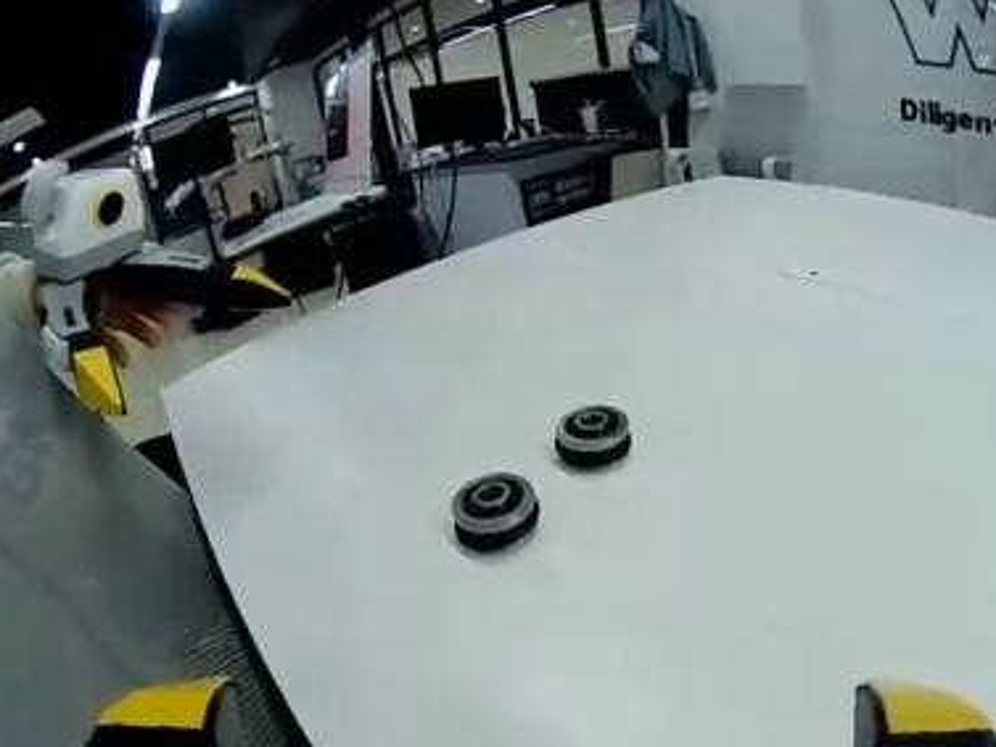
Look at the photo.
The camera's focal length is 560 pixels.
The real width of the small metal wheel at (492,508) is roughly 0.041 m.
